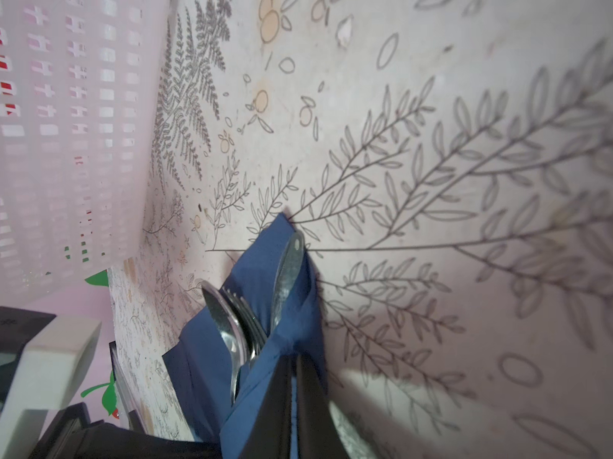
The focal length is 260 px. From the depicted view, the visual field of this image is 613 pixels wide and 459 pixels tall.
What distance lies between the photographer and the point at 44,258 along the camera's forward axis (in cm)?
18.4

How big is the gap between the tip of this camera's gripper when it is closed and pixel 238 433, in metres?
0.071

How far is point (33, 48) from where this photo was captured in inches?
4.43

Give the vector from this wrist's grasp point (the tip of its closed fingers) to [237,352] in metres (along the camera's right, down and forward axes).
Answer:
(-0.028, 0.008, 0.031)

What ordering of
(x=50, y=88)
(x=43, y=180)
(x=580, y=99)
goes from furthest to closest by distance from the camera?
(x=43, y=180) → (x=50, y=88) → (x=580, y=99)

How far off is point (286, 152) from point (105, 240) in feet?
0.711

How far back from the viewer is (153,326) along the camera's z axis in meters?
0.272

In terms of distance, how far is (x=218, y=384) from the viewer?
0.156 metres

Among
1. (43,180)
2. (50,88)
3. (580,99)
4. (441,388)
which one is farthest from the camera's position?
(43,180)

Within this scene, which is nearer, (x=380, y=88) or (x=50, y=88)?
(x=380, y=88)

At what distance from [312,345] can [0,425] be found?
0.135 meters

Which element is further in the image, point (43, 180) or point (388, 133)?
point (43, 180)

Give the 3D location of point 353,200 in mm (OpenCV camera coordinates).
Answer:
(14, -8, 78)

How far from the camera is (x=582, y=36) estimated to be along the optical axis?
0.043 m

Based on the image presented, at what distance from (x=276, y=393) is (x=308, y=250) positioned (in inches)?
1.67

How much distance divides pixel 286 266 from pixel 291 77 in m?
0.063

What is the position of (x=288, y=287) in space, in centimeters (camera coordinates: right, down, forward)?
(-0.7, 2.0, 9.5)

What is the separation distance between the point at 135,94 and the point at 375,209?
0.586 ft

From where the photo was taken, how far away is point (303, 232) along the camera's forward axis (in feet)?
0.308

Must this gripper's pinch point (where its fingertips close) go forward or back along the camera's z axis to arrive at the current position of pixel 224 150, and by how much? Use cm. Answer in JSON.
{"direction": "forward", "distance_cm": 3.1}

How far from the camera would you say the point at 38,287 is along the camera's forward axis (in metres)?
0.194

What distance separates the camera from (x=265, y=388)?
0.364 feet

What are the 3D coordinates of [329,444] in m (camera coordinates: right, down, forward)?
(0.005, 0.045, 0.059)

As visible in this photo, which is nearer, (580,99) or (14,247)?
(580,99)

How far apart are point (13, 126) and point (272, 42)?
0.142 m

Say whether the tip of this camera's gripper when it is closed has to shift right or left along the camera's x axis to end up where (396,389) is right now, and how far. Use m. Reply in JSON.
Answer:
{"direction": "right", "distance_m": 0.031}

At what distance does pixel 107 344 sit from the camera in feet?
1.859
